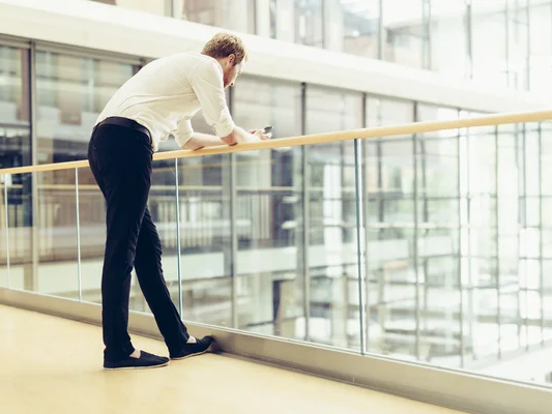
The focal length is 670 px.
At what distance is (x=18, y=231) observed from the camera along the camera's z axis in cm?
521

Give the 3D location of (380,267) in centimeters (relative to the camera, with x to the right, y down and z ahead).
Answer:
(122, 71, 790)

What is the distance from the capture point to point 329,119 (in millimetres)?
8975

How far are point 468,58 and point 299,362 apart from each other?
9.76 meters

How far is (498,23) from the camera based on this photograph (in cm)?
1189

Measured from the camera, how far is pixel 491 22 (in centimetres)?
1179

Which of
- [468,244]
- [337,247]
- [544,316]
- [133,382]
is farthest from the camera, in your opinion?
[337,247]

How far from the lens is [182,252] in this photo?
11.6 feet

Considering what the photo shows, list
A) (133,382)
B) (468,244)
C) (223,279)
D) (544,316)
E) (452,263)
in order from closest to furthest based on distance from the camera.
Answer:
(133,382)
(468,244)
(544,316)
(452,263)
(223,279)

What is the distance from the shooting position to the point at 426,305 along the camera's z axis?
654cm

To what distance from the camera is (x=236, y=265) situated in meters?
6.39

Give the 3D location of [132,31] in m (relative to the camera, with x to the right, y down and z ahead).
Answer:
(-1.31, -1.60, 6.13)

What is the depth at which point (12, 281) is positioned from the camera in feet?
14.9

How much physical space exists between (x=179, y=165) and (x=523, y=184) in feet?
6.70

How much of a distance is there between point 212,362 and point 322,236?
5.25 metres

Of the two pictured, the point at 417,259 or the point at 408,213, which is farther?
the point at 408,213

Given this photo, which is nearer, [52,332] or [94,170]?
[94,170]

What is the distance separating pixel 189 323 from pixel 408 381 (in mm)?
1073

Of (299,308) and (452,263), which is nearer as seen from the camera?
(452,263)

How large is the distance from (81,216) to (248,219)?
9.19 ft

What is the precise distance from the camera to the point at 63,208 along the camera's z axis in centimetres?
578

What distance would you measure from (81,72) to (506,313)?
15.2ft

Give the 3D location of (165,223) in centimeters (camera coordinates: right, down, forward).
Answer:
(-65, 9, 395)
